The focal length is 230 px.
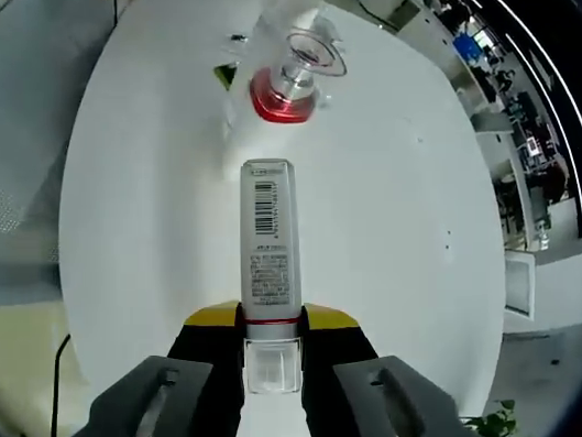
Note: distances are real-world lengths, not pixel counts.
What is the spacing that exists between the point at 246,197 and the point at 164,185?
0.139 meters

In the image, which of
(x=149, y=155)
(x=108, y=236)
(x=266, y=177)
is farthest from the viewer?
(x=149, y=155)

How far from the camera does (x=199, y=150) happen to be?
0.229 m

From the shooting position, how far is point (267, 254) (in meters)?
0.108

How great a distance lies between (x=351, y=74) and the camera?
38.0cm

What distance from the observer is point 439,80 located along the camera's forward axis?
666 mm

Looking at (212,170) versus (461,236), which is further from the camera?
(461,236)

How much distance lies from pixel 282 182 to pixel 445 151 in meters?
0.561

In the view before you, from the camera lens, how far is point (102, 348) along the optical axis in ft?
0.471

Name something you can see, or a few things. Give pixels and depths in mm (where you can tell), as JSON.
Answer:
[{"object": "red band", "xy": [281, 105]}, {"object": "barcode label", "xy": [267, 229], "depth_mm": 111}, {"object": "clear cap", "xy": [314, 50]}]

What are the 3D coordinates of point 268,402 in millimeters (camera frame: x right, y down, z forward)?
(-20, 208, 201)

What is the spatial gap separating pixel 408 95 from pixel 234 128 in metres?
0.511

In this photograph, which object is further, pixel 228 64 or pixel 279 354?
pixel 228 64

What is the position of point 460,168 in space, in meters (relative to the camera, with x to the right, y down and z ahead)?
(0.474, -0.126, 0.511)

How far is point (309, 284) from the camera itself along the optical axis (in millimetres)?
251

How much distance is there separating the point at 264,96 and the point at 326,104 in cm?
23.6

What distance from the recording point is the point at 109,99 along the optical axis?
0.188 meters

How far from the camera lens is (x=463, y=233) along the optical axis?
443 millimetres
